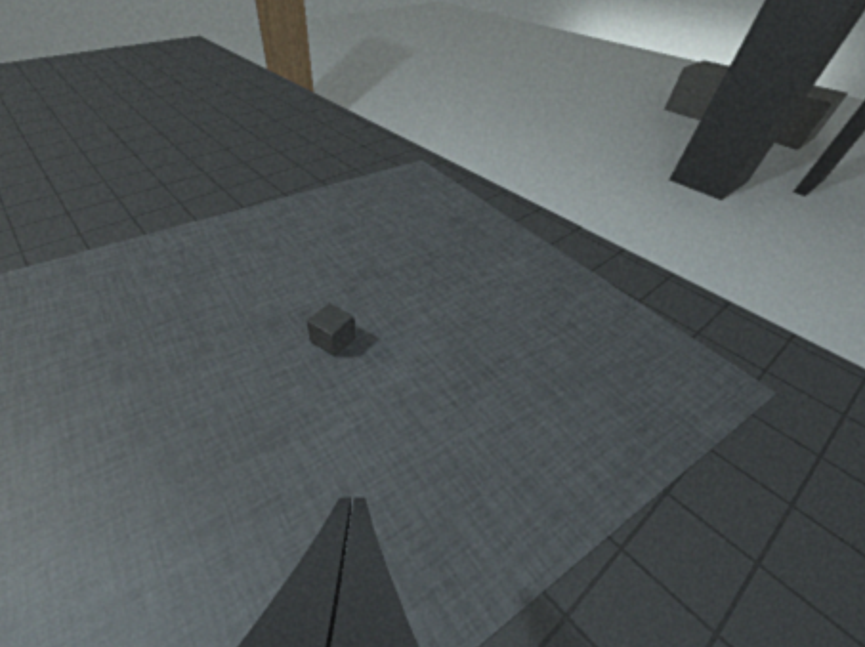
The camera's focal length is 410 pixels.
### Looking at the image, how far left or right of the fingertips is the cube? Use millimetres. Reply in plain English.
The arm's lateral step to align the jaws with the cube is 25 mm left.

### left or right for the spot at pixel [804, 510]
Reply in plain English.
To bring the tool in line with the spot at pixel [804, 510], nudge it right.

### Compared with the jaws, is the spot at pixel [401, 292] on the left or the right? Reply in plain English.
To center on the spot at pixel [401, 292], the arm must translate right.

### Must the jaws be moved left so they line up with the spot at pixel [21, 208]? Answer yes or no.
yes

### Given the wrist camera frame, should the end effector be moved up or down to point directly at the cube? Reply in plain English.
To point right at the cube, the image-frame shift for the gripper is up.

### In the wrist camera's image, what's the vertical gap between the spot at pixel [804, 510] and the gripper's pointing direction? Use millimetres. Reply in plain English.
The vertical component of the spot at pixel [804, 510]'s offset from the gripper axis, in the wrist image, is 56 mm down.

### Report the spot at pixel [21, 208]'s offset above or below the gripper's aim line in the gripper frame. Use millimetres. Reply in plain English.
According to the wrist camera, the spot at pixel [21, 208] sits relative to the claw's center line at 95 mm up.

